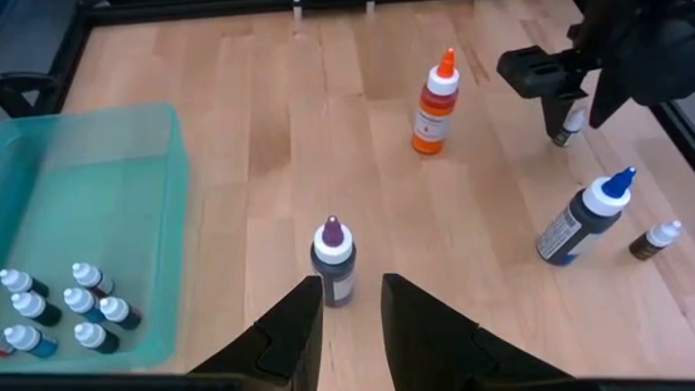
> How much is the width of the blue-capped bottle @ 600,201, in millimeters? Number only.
34
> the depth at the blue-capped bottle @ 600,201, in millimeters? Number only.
304
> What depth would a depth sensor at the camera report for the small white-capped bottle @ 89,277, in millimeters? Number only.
346
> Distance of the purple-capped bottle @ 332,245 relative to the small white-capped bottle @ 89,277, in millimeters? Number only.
216
